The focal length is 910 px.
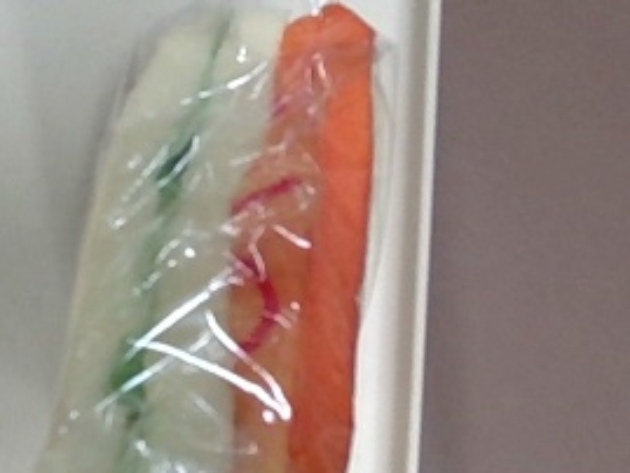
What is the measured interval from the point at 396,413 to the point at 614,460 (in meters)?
0.072

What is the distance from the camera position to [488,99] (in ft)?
0.877

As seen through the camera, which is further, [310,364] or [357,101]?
[357,101]

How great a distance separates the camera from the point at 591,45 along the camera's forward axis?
27.3 centimetres

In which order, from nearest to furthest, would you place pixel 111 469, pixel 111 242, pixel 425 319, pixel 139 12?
pixel 111 469
pixel 111 242
pixel 139 12
pixel 425 319

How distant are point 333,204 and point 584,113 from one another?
0.160 meters

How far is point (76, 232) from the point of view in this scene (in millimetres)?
244

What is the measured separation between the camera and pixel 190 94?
0.473 feet

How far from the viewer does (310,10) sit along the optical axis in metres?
0.253

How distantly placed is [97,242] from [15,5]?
131mm

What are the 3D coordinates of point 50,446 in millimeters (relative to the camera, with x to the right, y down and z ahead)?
(-35, 27, 117)

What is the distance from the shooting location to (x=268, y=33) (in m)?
0.149

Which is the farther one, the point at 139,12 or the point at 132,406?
the point at 139,12

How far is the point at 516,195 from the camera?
0.270m

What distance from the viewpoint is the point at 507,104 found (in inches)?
10.56

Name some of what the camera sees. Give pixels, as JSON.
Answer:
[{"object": "long clear-wrapped sandwich", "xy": [211, 359]}]

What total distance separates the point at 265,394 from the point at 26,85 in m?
0.153

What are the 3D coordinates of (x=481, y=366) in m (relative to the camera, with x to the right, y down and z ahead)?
(0.049, 0.038, 0.270)
